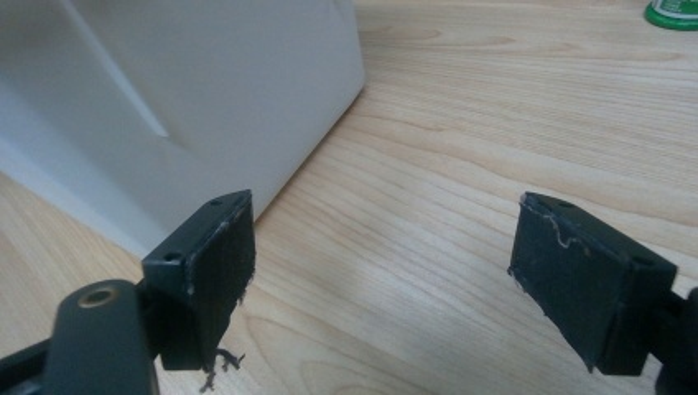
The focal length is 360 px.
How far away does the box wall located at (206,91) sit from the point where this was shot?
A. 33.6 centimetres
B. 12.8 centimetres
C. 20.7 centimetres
B
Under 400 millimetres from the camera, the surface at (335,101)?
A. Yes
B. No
A
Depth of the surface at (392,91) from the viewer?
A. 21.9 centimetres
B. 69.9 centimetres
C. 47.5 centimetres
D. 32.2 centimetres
A
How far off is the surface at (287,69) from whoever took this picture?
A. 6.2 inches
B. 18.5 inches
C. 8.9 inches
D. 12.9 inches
A
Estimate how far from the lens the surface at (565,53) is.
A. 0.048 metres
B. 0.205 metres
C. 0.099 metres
B
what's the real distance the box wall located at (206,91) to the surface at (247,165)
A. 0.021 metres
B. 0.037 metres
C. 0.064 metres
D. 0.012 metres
B
